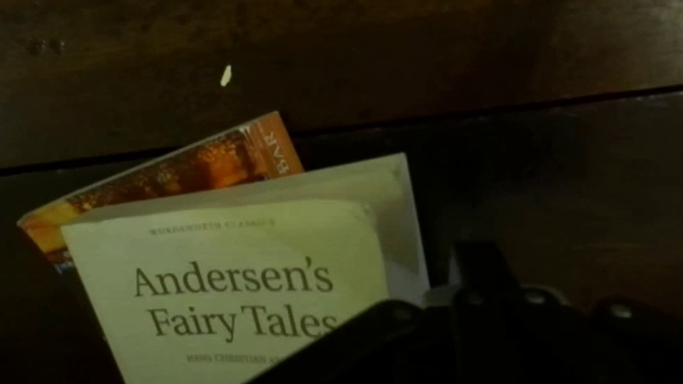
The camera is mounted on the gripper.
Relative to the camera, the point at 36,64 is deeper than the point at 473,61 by 1.7 inches.
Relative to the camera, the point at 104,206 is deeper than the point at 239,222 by 1.5 inches.
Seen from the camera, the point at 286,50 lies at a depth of 8.4 inches.
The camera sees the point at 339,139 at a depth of 8.5 inches.
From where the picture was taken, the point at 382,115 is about 8.3 inches away.
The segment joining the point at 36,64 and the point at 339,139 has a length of 5.4 inches.
